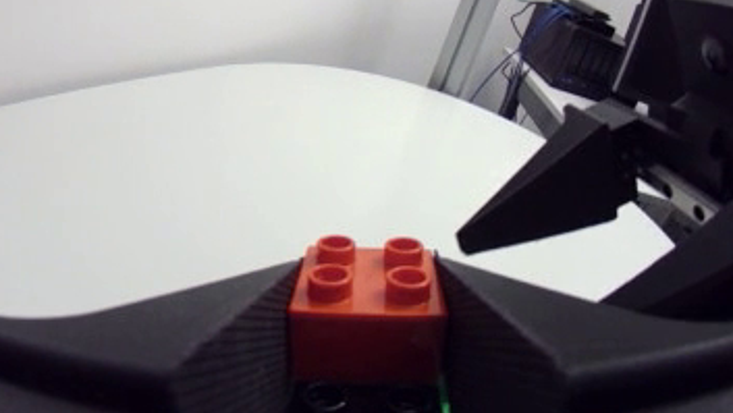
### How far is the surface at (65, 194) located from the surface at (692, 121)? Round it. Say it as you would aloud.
Fifty-two centimetres.

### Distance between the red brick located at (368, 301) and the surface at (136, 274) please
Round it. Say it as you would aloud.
Thirty-six centimetres.

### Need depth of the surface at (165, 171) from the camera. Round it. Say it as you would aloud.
Fifty centimetres.

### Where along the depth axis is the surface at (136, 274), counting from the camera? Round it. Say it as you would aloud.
Thirty-eight centimetres.

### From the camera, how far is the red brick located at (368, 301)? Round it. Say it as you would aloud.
Nine centimetres.

